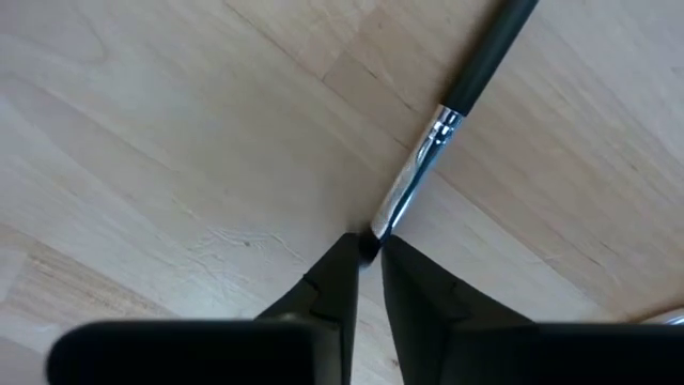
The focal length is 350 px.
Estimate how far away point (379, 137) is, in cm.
9.9
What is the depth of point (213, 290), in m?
0.120
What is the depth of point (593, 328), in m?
0.035
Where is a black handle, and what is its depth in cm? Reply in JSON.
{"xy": [471, 81], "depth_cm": 9.2}
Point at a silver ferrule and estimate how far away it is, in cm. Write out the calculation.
Pixel: (445, 122)
Edges: (374, 233), (452, 110)
Span in pixels = sqrt((452 - 374)^2 + (233 - 110)^2) = 146 px
Real span: about 4.3 cm
Distance from the camera = focal length * real span / span in pixels = 350 * 4.3 / 146 = 10.3 cm
